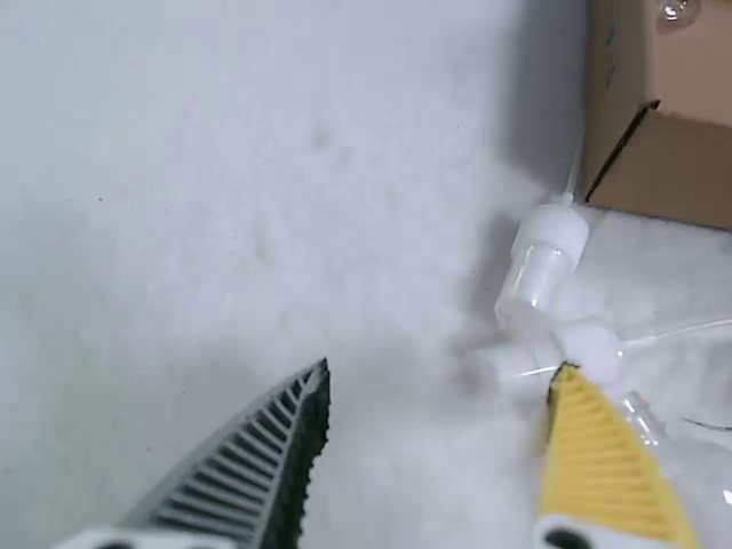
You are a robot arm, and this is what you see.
Operator: I want to know how far the loose spray tops at (544, 259) is from the camera. Tell me briefly.
Robot: Maybe 167 mm.
Operator: I need to know if the box at (652, 113) is closer than 320 mm to the camera.
Robot: Yes.
Operator: Let me check the distance from the loose spray tops at (544, 259) to the box at (652, 113). Tell me briefly.
Robot: approx 52 mm
